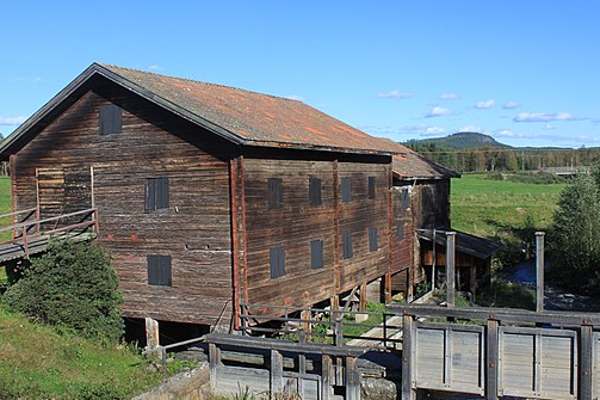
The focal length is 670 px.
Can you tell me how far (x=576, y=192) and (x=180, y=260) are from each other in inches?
1169

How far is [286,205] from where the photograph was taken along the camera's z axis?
891 inches

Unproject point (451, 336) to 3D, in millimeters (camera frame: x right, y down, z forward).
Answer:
(3773, 3386, 16616)

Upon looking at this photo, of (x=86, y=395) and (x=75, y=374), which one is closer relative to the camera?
(x=86, y=395)

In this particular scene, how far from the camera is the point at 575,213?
4025 cm

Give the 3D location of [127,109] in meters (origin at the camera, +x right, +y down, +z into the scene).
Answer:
(-5.62, -2.95, 21.88)

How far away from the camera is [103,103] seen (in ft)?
73.3

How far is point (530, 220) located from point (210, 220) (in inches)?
1691

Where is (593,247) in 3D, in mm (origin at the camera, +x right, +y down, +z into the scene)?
(16695, 2714, 37784)

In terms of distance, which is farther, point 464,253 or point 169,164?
point 464,253

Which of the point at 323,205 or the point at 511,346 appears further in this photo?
the point at 323,205

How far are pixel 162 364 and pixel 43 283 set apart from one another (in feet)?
18.1

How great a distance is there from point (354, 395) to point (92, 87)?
1312 cm

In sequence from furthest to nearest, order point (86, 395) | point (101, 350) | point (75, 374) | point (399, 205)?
point (399, 205) > point (101, 350) > point (75, 374) > point (86, 395)

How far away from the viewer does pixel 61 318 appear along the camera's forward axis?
20.9 meters

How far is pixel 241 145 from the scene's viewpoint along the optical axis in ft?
65.3

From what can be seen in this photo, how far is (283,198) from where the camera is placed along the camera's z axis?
2245 cm

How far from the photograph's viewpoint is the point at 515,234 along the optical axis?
5293 cm

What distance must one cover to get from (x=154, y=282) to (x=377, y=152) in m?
10.9

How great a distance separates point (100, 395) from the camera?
47.1ft

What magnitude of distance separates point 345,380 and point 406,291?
16.3 metres

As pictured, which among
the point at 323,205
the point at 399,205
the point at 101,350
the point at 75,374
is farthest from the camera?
the point at 399,205

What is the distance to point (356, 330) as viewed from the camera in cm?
2452
